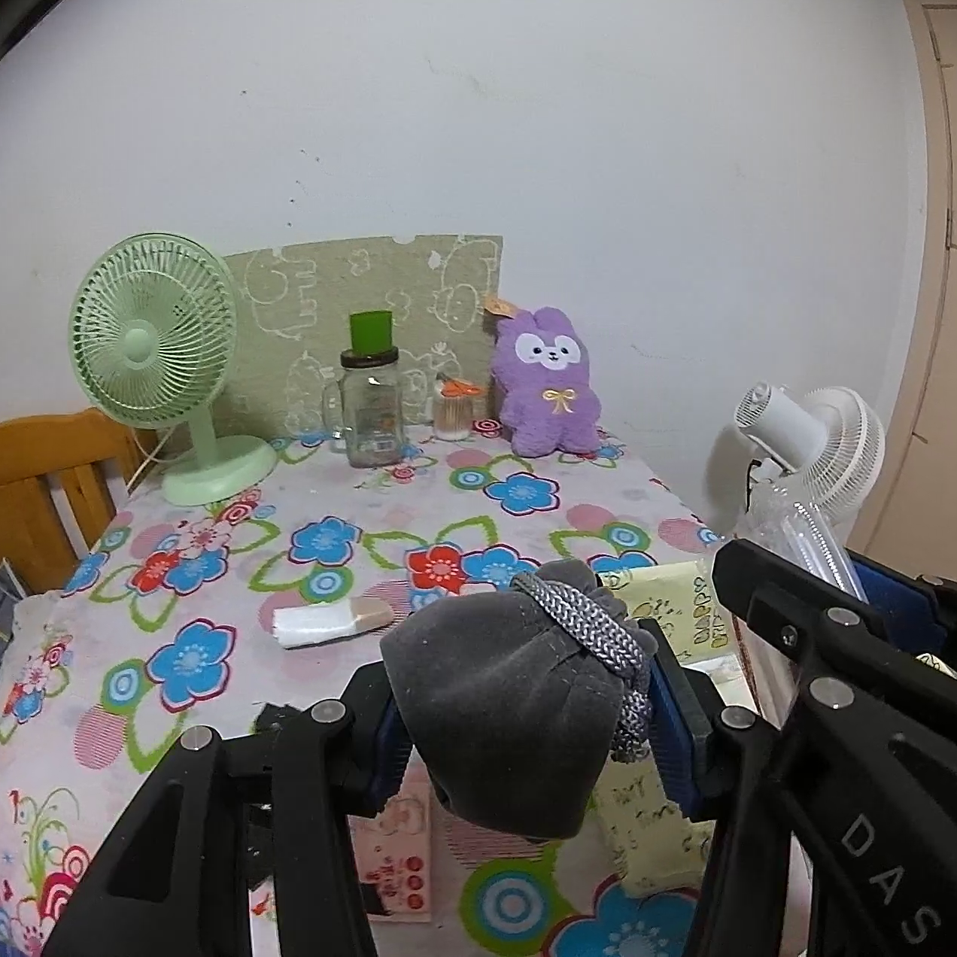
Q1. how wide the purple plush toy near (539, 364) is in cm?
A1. about 12.2 cm

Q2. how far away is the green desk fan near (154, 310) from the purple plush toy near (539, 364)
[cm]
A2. about 47.0 cm

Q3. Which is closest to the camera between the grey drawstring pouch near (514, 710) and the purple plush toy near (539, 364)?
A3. the grey drawstring pouch

